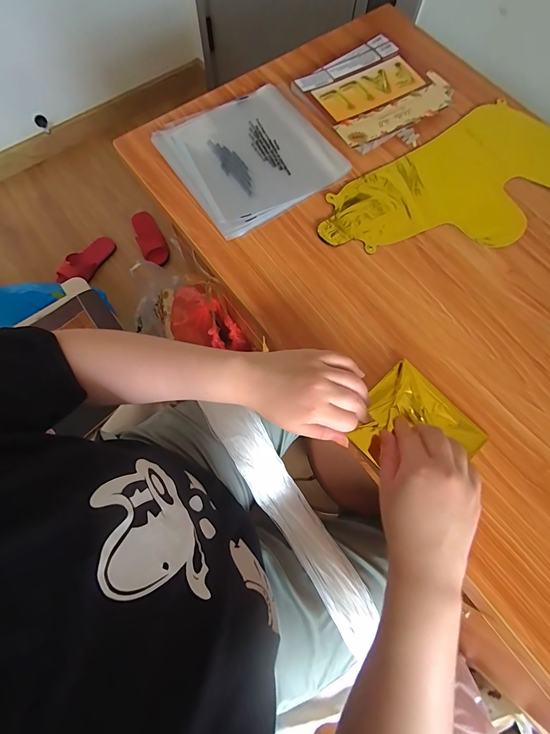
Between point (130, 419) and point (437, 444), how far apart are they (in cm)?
52.4

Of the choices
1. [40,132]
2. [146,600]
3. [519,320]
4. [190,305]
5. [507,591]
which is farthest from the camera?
[40,132]

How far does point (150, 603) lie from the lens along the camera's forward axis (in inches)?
9.03

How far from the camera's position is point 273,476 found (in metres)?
0.58

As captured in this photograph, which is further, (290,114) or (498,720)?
(498,720)

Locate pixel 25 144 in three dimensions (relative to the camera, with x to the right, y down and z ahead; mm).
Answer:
(-1003, -892, 1357)

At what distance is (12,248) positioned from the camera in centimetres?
136.6

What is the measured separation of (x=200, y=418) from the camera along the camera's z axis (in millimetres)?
618

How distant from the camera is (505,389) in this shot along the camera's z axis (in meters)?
0.39

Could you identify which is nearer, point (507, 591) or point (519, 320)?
point (507, 591)

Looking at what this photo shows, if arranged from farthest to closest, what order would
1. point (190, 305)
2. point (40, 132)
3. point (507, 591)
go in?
point (40, 132)
point (190, 305)
point (507, 591)

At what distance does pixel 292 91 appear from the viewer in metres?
0.51

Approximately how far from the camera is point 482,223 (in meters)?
0.46

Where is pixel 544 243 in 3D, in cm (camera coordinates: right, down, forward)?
(35.6, -16.3, 44.6)

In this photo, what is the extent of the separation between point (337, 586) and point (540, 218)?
0.59 metres

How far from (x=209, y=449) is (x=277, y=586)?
0.22m

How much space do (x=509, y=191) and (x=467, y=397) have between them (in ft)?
1.02

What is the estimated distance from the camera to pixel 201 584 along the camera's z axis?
27.2 centimetres

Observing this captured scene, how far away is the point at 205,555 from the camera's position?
30.7 cm

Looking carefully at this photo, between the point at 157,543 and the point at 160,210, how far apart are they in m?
1.37

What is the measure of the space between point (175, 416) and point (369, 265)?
0.39 metres

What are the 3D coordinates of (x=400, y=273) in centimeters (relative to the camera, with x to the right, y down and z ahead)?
(16.2, -12.1, 43.7)

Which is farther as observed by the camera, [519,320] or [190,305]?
[190,305]
